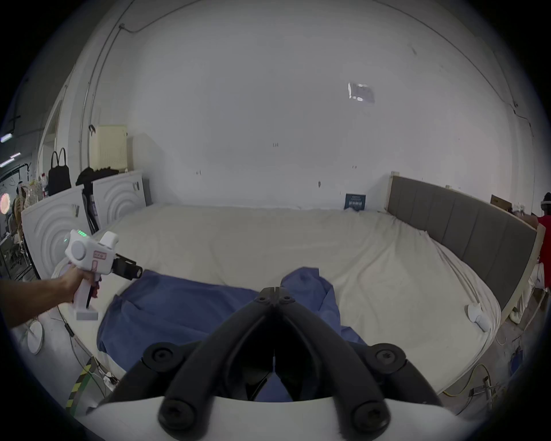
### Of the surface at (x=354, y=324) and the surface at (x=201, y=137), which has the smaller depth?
The surface at (x=354, y=324) is in front.

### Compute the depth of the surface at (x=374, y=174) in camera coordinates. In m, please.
Its depth is about 1.140 metres.

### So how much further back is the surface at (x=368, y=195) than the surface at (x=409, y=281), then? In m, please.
It's 0.797 metres deeper.

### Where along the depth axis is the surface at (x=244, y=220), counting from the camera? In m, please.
Around 0.905 metres.

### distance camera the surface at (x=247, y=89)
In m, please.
About 0.995 metres.

